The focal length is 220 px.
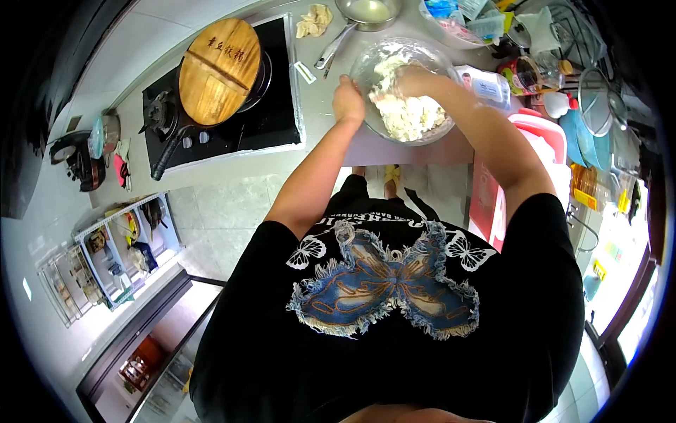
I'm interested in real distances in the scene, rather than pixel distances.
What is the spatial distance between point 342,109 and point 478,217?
46.1 cm

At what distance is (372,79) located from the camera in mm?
494

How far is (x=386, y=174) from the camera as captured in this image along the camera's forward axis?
4.309 ft

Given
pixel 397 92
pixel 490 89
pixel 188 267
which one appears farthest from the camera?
pixel 188 267

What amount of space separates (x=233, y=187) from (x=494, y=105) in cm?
169.8

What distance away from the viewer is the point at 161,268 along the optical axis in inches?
58.87

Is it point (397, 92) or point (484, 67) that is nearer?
point (397, 92)

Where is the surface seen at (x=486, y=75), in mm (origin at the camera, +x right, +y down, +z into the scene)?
(417, -364, 394)

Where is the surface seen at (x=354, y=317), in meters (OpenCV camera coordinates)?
(0.017, 0.093, 0.170)

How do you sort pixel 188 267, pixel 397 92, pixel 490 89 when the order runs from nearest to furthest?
pixel 397 92
pixel 490 89
pixel 188 267

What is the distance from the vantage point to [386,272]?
20.2cm

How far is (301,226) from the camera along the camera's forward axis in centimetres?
33.7

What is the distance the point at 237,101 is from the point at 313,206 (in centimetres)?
33.4

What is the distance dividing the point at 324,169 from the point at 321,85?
0.333 m

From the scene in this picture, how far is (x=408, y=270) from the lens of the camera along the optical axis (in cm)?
20.8

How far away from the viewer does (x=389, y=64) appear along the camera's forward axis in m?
0.391

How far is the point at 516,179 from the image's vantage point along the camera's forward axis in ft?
0.739

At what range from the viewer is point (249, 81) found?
41.4 centimetres

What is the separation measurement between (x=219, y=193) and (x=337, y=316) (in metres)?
1.752

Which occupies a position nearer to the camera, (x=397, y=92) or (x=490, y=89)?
(x=397, y=92)

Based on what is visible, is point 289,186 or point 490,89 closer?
point 289,186

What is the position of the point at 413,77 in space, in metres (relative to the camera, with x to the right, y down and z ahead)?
(0.139, -0.229, 0.308)

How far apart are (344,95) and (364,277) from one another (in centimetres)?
36.4
